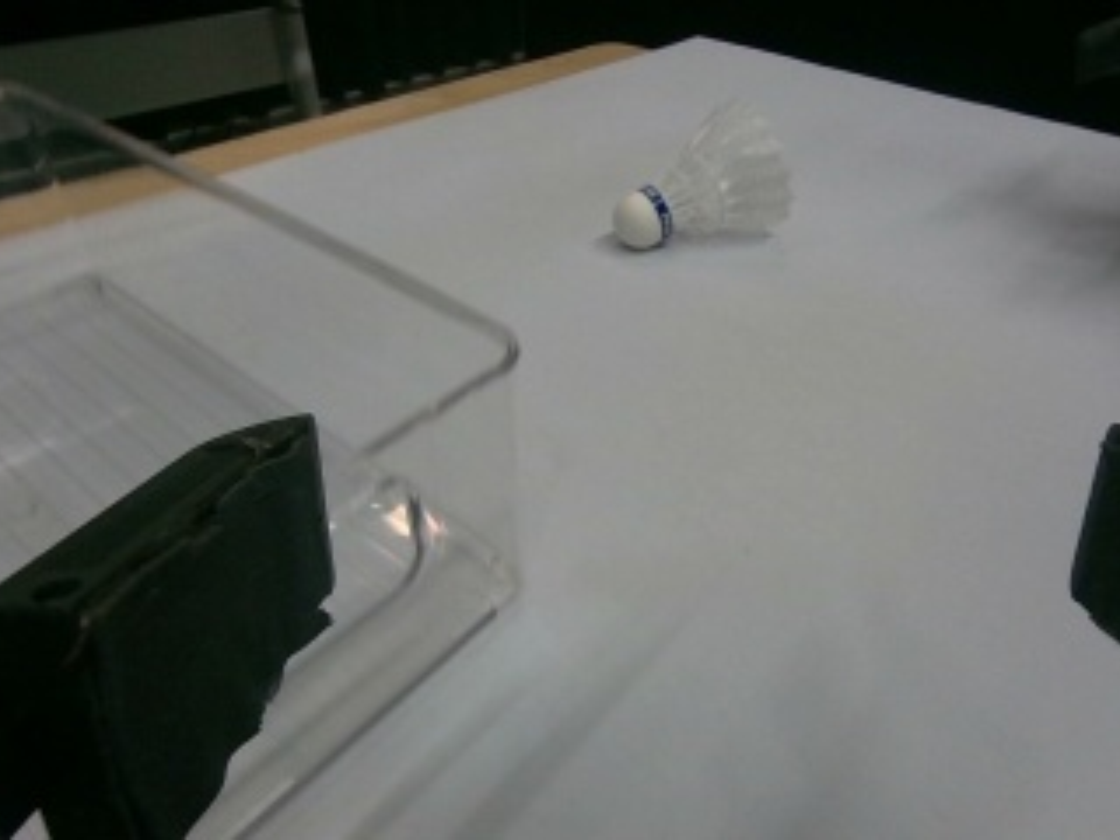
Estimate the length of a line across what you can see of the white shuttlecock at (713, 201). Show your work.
Actual span ≈ 4.7 cm
Opposite edges: (676, 162), (744, 233)
Span in pixels = sqrt((744 - 676)^2 + (233 - 162)^2) = 98 px
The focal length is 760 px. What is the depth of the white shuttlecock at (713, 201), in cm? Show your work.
Depth = focal length * actual span / span in pixels = 760 * 4.7 / 98 = 36.4 cm
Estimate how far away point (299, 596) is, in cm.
8.3
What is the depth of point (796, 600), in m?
0.212
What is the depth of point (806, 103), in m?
0.536
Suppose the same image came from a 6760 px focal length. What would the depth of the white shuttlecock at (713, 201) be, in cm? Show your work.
Depth = focal length * actual span / span in pixels = 6760 * 4.7 / 98 = 324.2 cm
